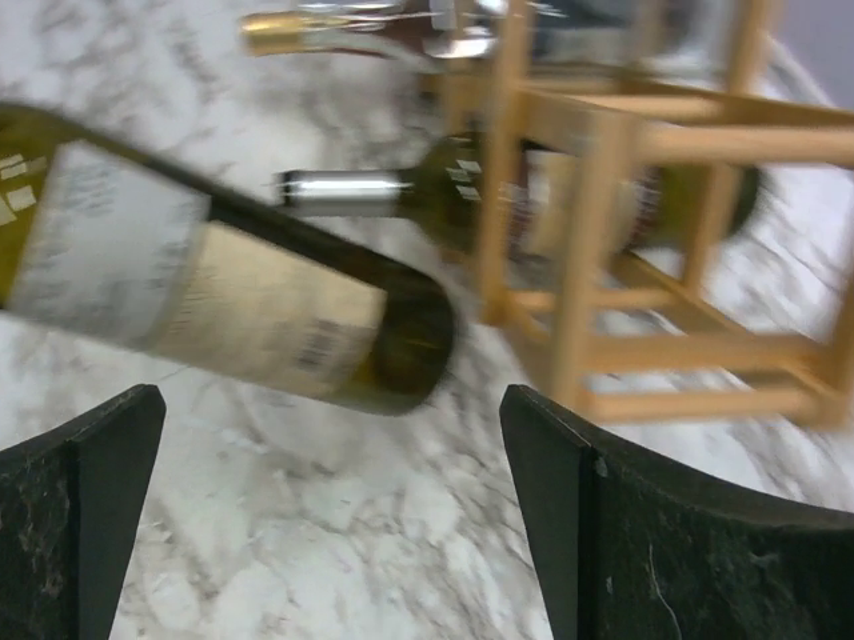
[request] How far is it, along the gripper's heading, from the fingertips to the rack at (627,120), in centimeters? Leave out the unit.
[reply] 9.0
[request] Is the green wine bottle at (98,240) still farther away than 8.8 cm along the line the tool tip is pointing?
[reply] No.
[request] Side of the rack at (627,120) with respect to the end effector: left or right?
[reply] right
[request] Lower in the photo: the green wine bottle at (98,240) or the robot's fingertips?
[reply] The robot's fingertips.
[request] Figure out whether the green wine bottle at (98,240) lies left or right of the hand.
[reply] left
